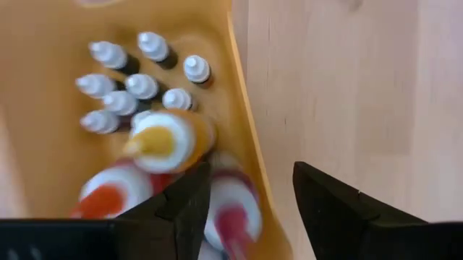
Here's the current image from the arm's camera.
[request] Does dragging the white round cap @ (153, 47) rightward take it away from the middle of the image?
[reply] no
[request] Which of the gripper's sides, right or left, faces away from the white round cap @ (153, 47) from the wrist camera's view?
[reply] right
